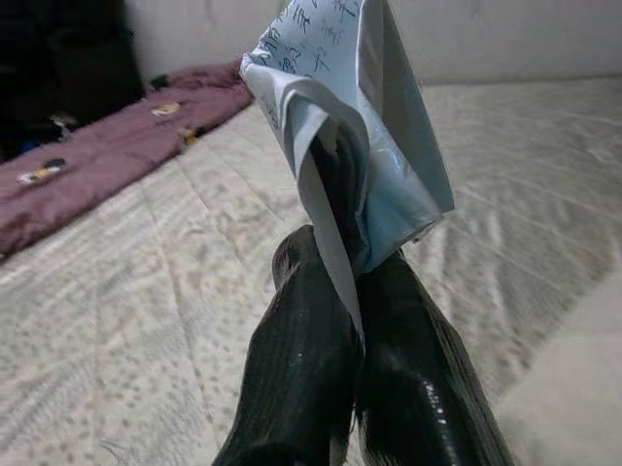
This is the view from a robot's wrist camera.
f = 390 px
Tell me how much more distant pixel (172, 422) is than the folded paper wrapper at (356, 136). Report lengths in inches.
Close to 11.2 inches.
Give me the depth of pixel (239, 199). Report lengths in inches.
It's about 28.3 inches away.
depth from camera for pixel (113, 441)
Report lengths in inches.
Close to 13.5 inches.
